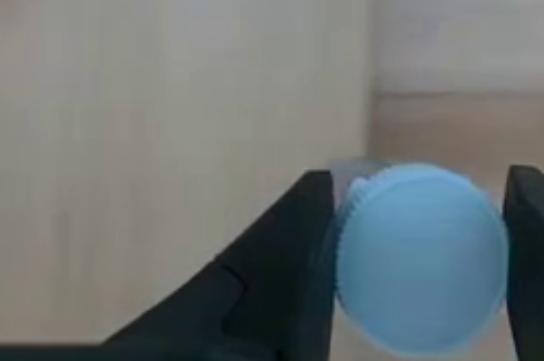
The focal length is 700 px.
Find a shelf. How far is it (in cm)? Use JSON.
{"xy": [67, 58], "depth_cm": 20.4}
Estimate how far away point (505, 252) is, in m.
0.093
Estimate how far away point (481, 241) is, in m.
0.100
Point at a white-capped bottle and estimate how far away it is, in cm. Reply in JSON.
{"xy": [421, 258], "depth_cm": 9.9}
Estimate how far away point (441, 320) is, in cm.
9.8
